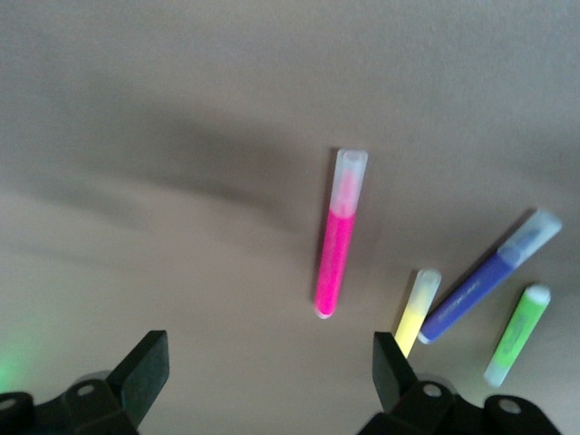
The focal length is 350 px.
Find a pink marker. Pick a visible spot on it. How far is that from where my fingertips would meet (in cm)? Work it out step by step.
Where the fingertips would meet: at (270, 354), depth ~ 16.4 cm
Pink marker: at (335, 249), depth ~ 21.3 cm
Forward = object depth - fingertip depth = 21.3 - 16.4 = 4.9 cm
Right of the fingertips ~ 3.7 cm
Down from the fingertips ~ -4.5 cm
Total distance = sqrt(forward**2 + right**2 + down**2) = sqrt(4.9**2 + 3.7**2 + (-4.5)**2) = 7.6 cm
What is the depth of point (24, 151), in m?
0.19
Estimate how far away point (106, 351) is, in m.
0.32
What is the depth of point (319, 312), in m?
0.25
